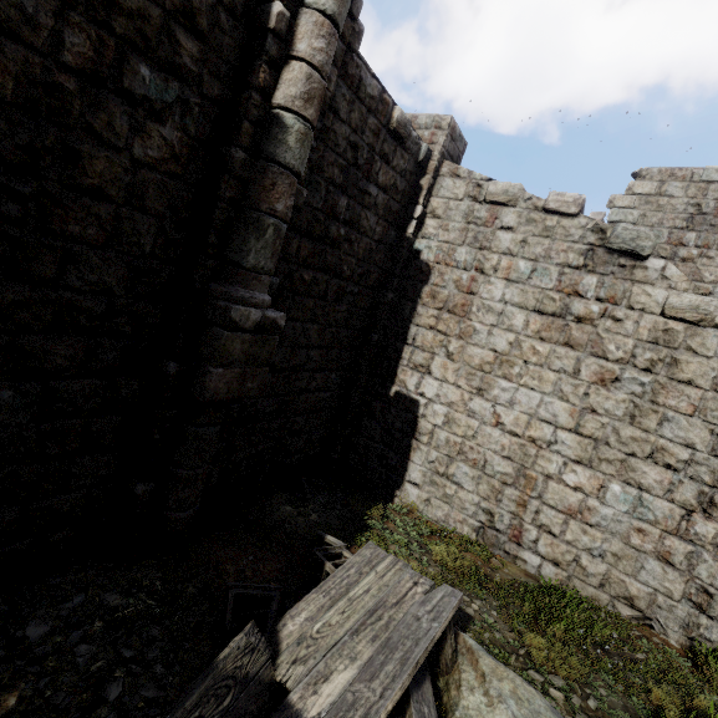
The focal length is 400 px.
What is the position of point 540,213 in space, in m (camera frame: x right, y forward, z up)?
(3.53, 7.84, 2.86)

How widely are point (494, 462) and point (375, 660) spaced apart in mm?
4977

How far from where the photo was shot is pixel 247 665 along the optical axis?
3580 millimetres

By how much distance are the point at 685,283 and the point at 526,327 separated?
2.48 m

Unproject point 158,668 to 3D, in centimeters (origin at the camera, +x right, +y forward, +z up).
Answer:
(-192, 381, -295)

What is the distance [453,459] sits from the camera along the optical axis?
27.7 feet

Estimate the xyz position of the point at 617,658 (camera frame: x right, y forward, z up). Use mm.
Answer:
(3667, 5935, -4255)

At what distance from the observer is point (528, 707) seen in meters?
4.11

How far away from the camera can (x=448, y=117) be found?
8.57 m

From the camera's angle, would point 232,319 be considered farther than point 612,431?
No

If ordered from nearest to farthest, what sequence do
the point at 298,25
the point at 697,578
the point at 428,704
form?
the point at 428,704
the point at 298,25
the point at 697,578

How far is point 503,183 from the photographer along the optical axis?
8.17 meters

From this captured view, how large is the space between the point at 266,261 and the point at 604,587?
7.76 m

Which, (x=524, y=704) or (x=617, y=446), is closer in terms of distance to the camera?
(x=524, y=704)

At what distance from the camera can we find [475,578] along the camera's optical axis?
6.74 metres

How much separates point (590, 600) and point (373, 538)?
386 centimetres

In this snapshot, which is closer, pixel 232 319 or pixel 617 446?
pixel 232 319

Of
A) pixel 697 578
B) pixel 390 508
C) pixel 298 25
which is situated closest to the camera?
pixel 298 25

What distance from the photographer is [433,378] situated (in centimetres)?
868

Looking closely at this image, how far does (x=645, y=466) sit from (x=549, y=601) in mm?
2751

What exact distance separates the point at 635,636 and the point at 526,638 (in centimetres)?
237

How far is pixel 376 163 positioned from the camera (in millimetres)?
7373

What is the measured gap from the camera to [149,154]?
4.04 m
